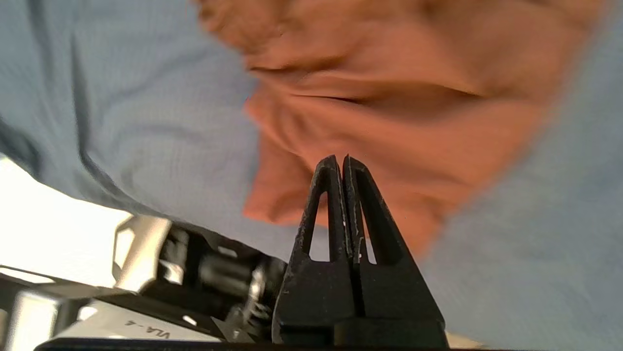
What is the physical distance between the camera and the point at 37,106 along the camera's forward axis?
29.2 centimetres

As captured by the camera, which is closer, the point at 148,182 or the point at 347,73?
the point at 347,73

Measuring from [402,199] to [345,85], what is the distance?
0.320 ft

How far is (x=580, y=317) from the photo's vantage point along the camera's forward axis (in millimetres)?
253

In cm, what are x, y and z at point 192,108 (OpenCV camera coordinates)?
(-10.4, -5.9, 27.3)

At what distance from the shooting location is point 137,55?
268mm

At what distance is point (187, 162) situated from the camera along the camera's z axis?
0.293 meters

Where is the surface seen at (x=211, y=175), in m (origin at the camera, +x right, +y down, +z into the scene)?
(-0.095, -0.001, 0.294)

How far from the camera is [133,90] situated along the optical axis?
27.8 centimetres

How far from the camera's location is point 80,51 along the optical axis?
0.272m

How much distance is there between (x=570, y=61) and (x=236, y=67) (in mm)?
236

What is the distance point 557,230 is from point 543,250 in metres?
0.019

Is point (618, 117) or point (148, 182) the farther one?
point (148, 182)

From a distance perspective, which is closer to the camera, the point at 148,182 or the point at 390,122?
the point at 390,122

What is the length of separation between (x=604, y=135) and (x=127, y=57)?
15.03 inches

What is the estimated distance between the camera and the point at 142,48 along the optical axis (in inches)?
10.44

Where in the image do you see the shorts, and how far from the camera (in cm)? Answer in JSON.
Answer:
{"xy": [389, 97], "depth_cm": 22.9}

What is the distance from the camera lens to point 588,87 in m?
0.213
